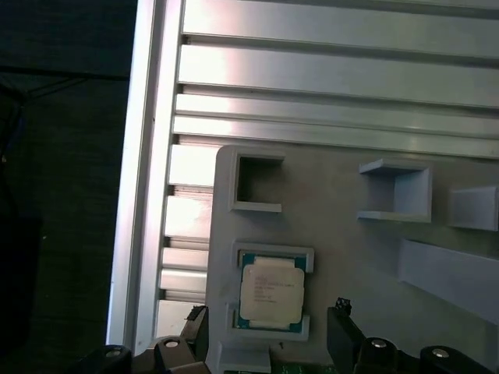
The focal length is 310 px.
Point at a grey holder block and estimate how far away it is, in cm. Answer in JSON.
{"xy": [399, 185], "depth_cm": 22.3}
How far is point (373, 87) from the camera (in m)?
0.240
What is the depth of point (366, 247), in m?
0.229
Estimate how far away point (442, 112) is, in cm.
24.0
